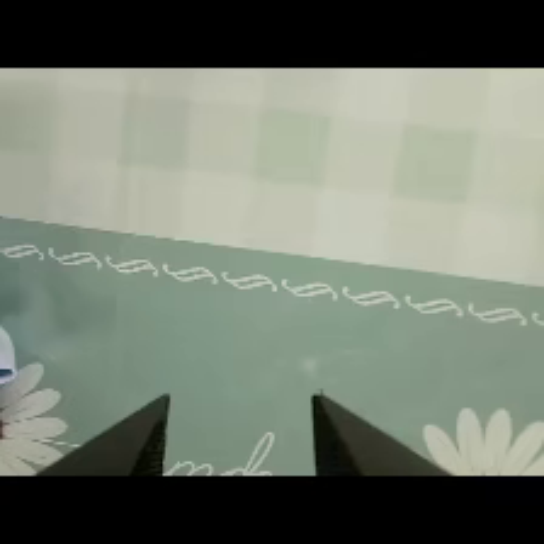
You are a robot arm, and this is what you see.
Determine the additional camera distance of the point at column 438, row 367 over the point at column 91, row 445. Tell me briefly.
=> Something like 18.1 cm.
The point at column 112, row 309 to the point at column 127, row 108, how far? Tell me briefly.
=> roughly 12.2 cm
What is the Euclidean distance between the point at column 236, row 280 and the point at column 91, row 445? Tell me briefly.
=> Best guess: 19.9 cm.
Please verify whether the lens is less than 50 cm from the point at column 112, row 309.
=> yes
Give me the range from the camera to the point at column 331, row 333. Tell me briefly.
=> 33.3 cm, roughly.
Along the viewing direction, how far away is the point at column 246, row 299? Tell me briefly.
=> Roughly 33.6 cm.
Less than 60 cm from the camera: is that where the point at column 236, row 280 is?
=> yes
